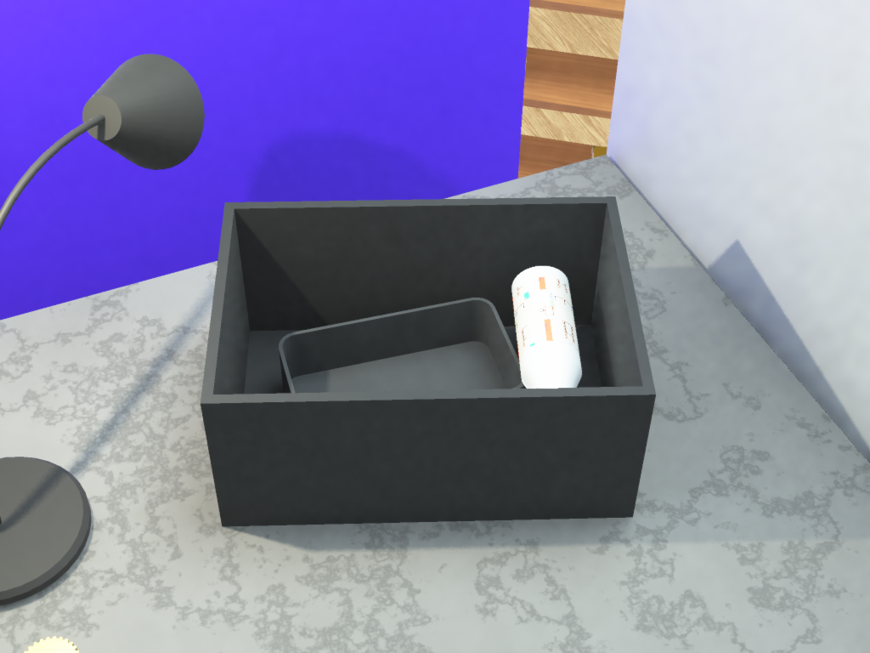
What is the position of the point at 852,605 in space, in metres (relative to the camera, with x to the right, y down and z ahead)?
(0.367, 0.245, 1.160)

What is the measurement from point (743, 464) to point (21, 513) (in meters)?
0.678

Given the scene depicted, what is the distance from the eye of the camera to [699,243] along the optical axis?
1477 millimetres

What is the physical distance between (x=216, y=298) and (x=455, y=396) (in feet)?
0.799

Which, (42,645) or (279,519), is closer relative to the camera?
(42,645)

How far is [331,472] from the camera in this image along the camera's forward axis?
1.164 meters

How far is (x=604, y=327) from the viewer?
4.301ft

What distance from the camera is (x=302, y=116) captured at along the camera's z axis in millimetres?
1693

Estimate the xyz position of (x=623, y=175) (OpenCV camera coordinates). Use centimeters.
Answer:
(22.6, -18.1, 158.4)

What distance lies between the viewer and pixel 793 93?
1.234m

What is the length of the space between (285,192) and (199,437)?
556 mm

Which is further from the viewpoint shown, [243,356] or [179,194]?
[179,194]

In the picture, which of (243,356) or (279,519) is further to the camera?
(243,356)

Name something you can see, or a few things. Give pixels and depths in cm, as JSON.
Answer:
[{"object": "bottle", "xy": [545, 329], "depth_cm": 124.0}]

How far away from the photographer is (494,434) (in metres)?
1.135

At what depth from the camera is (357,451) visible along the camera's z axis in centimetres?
114.4

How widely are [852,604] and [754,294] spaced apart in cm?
36.7

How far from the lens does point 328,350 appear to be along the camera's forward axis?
1.327 metres
